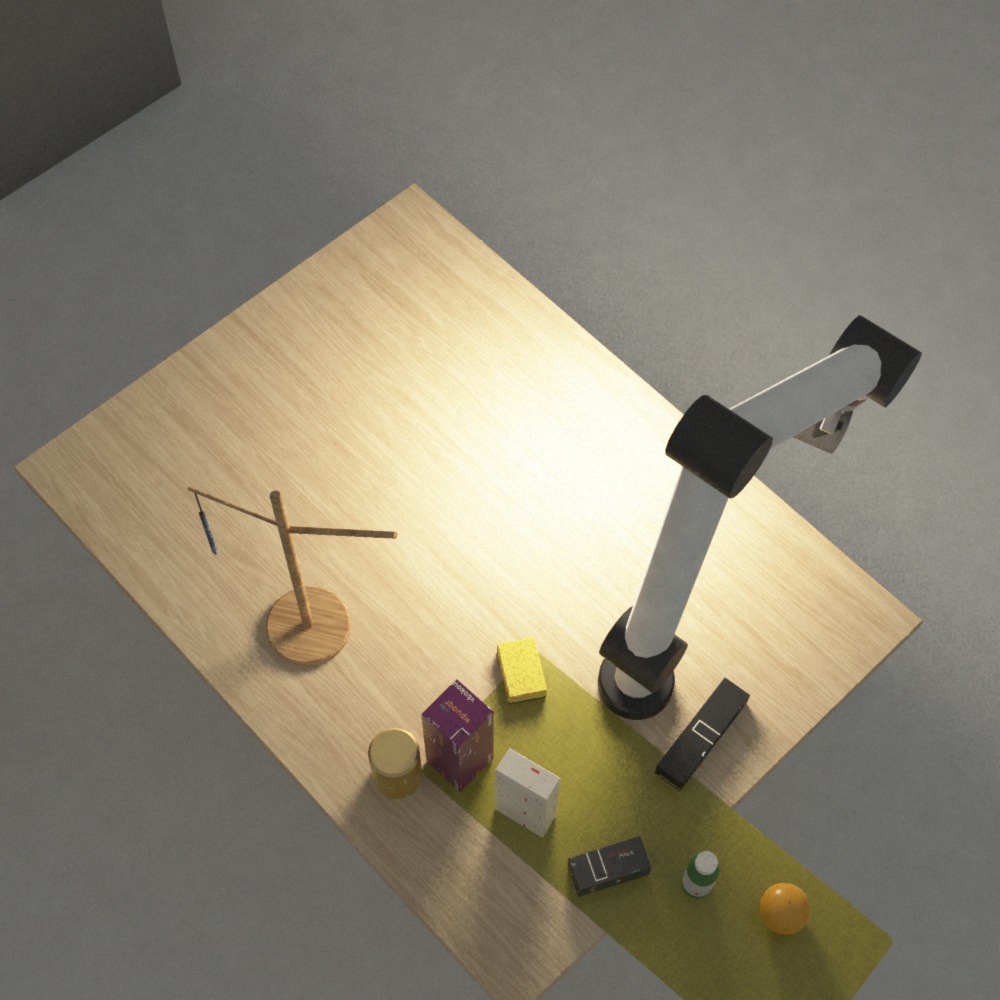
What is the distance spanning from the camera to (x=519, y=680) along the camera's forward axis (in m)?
2.34

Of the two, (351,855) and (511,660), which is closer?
(511,660)

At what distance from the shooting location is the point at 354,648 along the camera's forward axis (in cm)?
239.2

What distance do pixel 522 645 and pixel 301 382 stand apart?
624mm

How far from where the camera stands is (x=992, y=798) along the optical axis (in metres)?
2.93

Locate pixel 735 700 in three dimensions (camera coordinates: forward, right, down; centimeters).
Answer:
(231.6, 35.5, 30.3)

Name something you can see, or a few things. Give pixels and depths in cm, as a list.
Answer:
- bottle [700, 875]: 212.6 cm

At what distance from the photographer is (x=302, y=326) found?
8.795 feet

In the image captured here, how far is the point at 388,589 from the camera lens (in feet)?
8.01

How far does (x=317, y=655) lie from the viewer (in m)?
2.37

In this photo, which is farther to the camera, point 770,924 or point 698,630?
point 698,630

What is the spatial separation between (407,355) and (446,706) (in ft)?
2.47

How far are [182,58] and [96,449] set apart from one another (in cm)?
163.0

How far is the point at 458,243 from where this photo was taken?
2.77m

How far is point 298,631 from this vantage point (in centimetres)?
238.9

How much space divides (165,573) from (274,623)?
0.20m

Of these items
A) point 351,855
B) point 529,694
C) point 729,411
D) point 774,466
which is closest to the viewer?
point 729,411

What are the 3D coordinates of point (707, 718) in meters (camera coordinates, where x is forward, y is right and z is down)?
(2.302, 0.311, 0.328)
